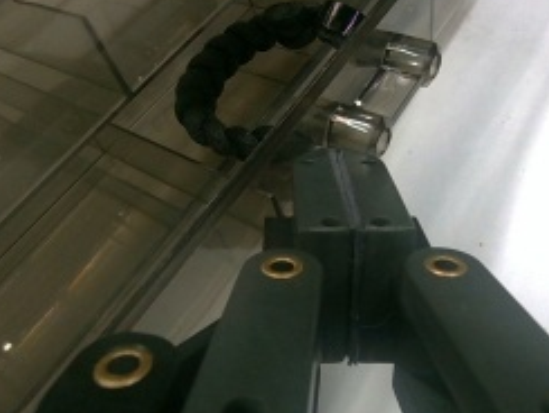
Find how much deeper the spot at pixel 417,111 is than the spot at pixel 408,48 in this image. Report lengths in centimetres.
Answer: About 7 centimetres
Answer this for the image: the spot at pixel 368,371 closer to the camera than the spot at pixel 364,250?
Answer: No
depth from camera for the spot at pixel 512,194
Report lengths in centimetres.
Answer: About 15 centimetres
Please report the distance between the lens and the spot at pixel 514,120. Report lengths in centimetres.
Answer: About 16 centimetres
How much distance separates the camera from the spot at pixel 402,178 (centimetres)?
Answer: About 16 centimetres
